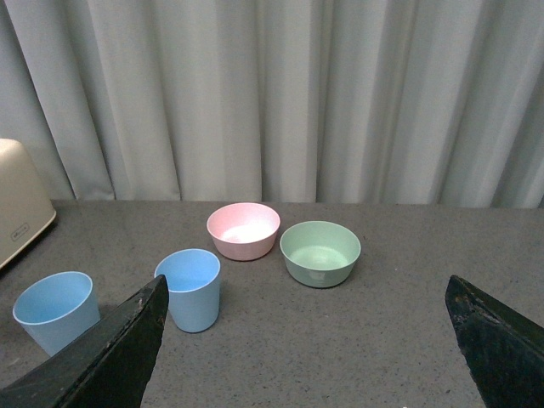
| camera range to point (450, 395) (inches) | 13.8 |
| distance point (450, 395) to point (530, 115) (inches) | 21.4 |
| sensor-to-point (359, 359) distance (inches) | 15.3 |
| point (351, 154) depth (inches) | 26.3 |
